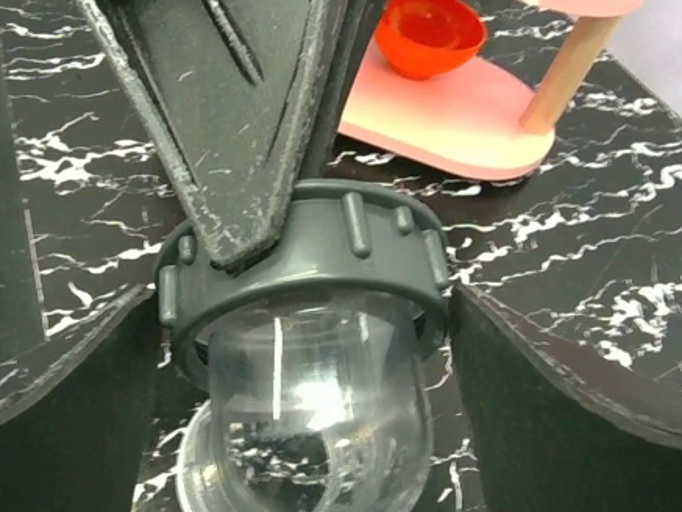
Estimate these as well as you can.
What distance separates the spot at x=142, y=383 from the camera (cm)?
11 cm.
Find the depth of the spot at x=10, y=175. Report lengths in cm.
45 cm.
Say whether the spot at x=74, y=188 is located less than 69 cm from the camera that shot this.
Yes.
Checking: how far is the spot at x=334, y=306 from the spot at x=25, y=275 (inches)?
14 in.
